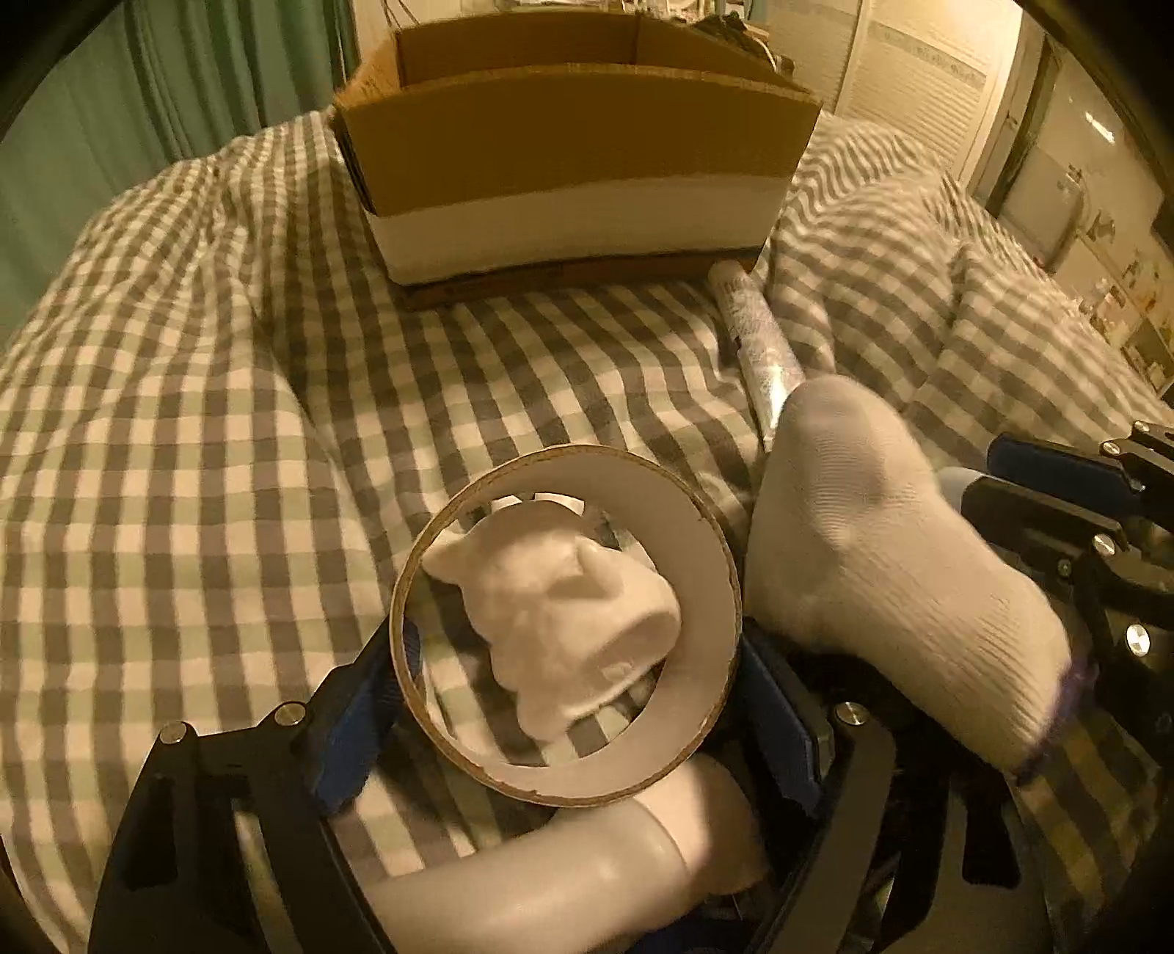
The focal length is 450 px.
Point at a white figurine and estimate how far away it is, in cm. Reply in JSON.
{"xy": [572, 617], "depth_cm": 10.0}
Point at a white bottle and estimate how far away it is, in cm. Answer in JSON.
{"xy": [621, 869], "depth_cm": 6.7}
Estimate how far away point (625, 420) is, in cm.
15.8
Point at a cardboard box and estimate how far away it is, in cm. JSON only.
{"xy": [540, 147], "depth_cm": 12.1}
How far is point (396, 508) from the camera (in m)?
0.15
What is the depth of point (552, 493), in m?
0.12
